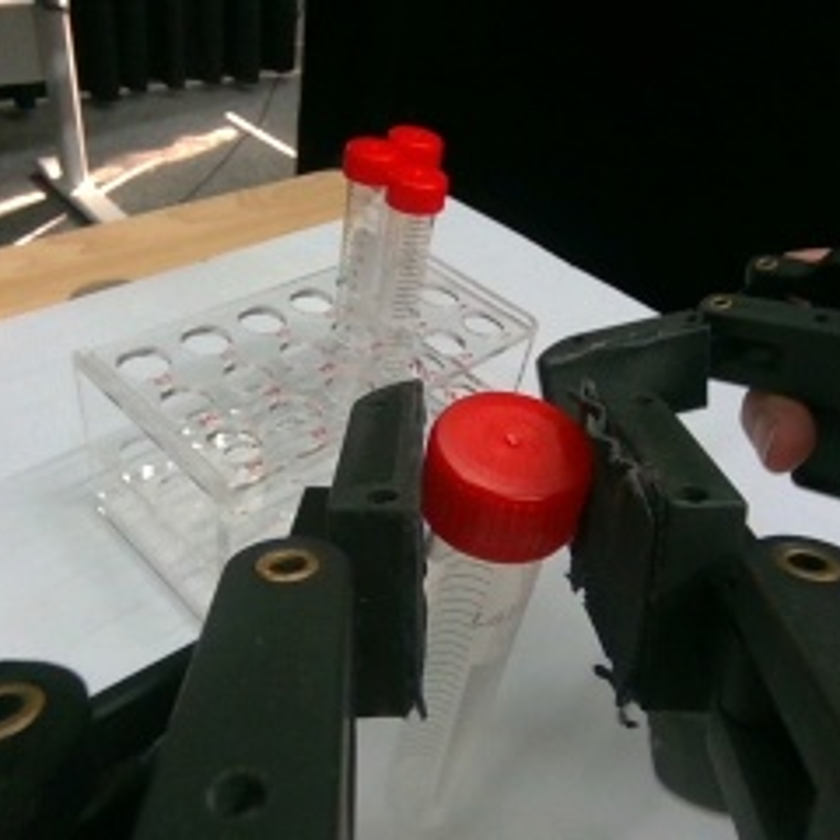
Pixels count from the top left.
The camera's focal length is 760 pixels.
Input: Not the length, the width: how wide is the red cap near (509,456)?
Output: 1.8 centimetres
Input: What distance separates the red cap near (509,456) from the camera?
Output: 8.3 centimetres
